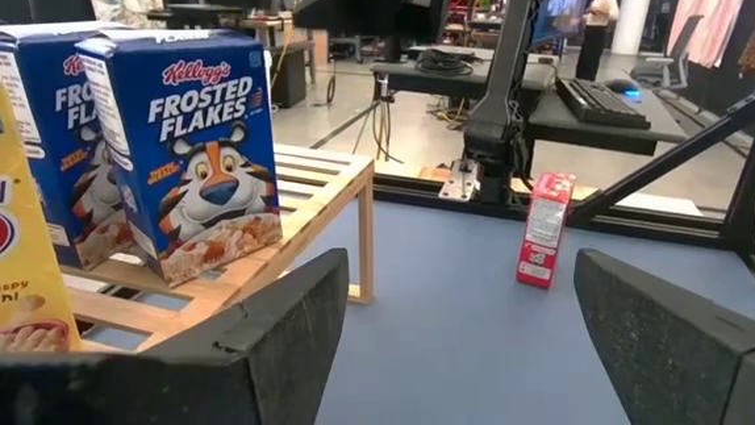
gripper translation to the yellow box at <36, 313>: left: 15 cm, down: 4 cm and forward: 3 cm
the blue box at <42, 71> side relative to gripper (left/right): left
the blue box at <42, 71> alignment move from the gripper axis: left: 19 cm and up: 4 cm
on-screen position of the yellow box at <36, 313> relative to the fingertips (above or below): below
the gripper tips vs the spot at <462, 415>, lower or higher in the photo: higher
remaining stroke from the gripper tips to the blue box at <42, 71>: 10 cm
